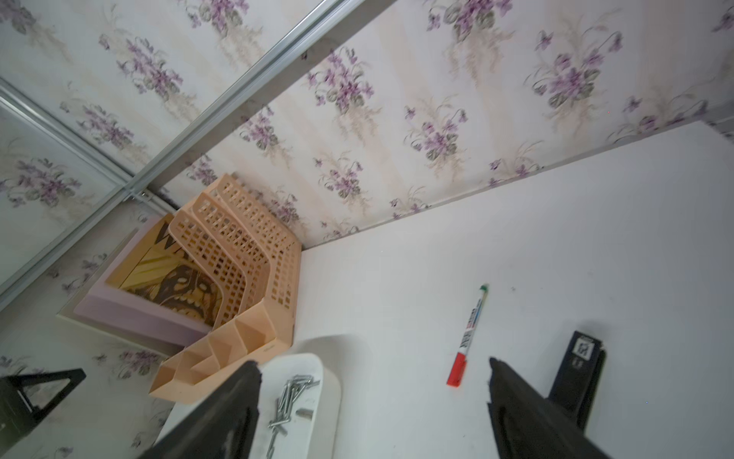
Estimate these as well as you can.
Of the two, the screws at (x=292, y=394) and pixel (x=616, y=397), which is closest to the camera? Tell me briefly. Going with pixel (x=616, y=397).
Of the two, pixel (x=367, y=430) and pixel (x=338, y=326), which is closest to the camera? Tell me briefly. Going with pixel (x=367, y=430).
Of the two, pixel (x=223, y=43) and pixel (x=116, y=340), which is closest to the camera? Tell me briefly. Going with pixel (x=223, y=43).
